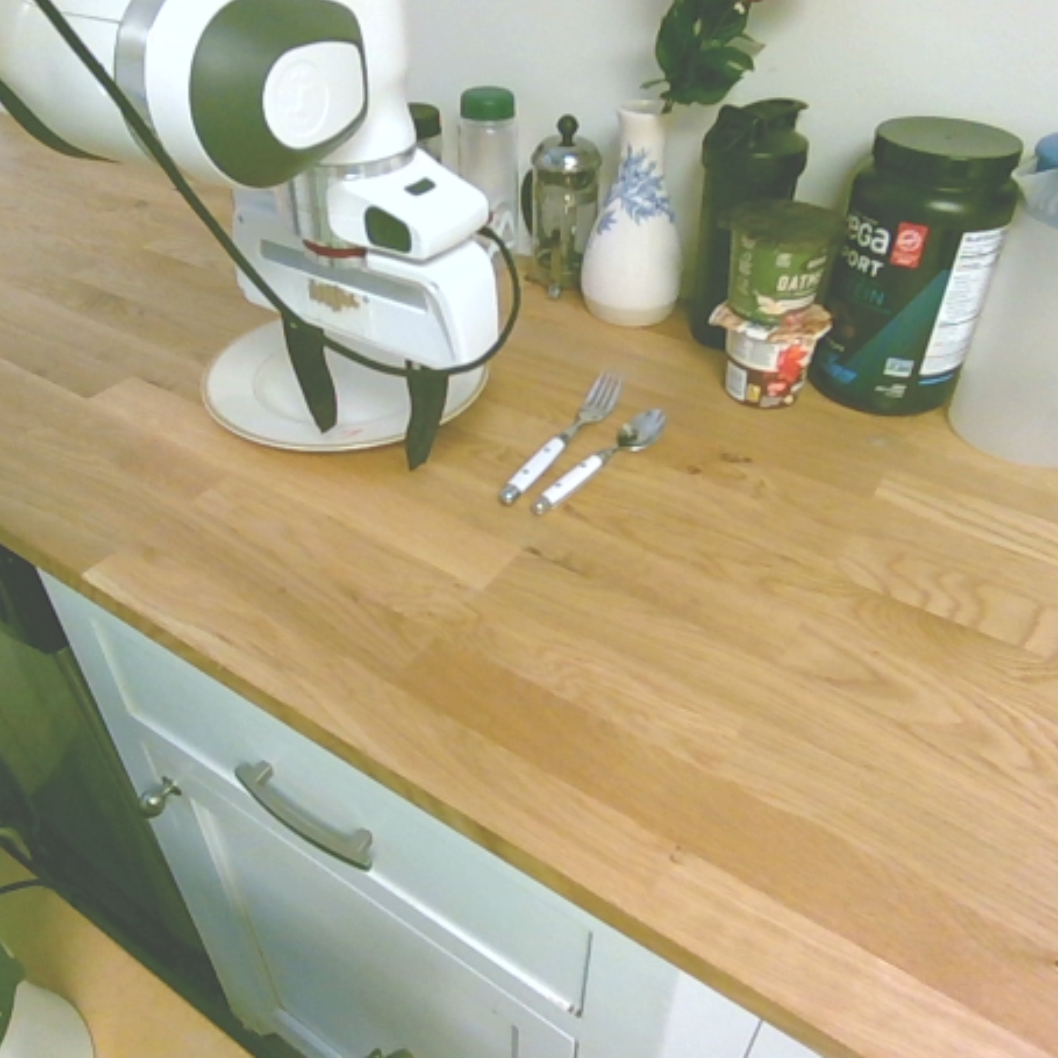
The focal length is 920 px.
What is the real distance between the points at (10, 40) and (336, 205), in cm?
16.9
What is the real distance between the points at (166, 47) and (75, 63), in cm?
5.7
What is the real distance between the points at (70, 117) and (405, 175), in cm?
17.4
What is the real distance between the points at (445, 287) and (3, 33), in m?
0.241
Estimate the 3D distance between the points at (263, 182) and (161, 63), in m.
0.065
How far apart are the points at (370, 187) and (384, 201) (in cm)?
1.2
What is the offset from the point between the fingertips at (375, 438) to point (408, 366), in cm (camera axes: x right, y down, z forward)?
3.3, -4.2, -7.9
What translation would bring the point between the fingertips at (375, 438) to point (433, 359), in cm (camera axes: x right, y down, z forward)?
5.0, -4.4, -9.2
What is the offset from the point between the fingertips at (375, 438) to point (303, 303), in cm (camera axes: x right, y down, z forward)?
-3.9, -8.6, -6.6
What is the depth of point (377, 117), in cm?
50.5
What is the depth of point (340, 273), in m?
0.583
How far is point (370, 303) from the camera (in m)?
0.578
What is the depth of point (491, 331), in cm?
56.8
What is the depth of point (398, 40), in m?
0.492
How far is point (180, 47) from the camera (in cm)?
39.9
